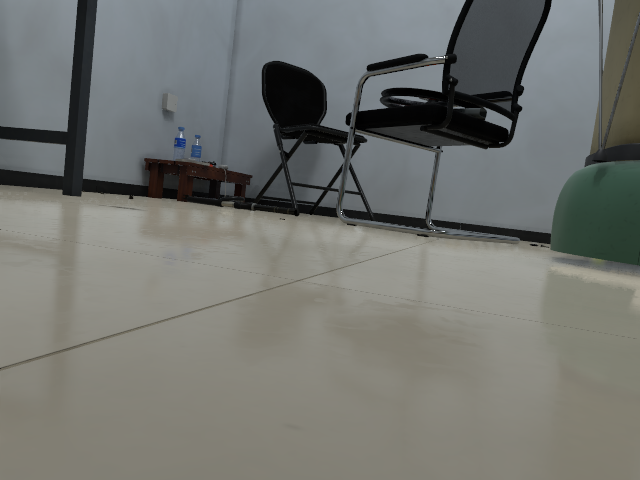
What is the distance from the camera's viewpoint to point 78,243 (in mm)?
457

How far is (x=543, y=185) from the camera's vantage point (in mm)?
2627

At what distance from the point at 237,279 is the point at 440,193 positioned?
2571mm

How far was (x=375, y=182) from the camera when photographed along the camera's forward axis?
2922 millimetres

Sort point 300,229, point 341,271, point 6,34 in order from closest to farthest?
point 341,271, point 300,229, point 6,34

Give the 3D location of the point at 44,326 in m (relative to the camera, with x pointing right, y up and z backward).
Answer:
(-0.112, -0.035, -0.198)

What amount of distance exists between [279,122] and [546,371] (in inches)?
98.78

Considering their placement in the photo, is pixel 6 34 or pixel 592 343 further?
pixel 6 34

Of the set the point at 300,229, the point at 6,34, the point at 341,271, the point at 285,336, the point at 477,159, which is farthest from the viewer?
the point at 477,159

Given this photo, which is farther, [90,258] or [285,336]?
[90,258]

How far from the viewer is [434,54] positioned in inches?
109.86

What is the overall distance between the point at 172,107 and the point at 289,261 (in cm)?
239.1

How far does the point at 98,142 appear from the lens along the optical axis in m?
2.234

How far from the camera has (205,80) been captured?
2.963m

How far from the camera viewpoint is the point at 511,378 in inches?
7.93

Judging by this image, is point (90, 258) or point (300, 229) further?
point (300, 229)

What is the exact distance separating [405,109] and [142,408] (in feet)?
5.574

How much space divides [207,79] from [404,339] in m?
3.015

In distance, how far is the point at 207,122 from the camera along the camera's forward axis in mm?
3044

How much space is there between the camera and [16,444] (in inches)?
4.34

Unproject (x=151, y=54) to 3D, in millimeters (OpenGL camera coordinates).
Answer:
(-860, 947, -2487)

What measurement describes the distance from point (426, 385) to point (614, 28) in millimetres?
1238

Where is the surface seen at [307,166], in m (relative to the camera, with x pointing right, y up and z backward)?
(-0.078, 0.461, -3.059)
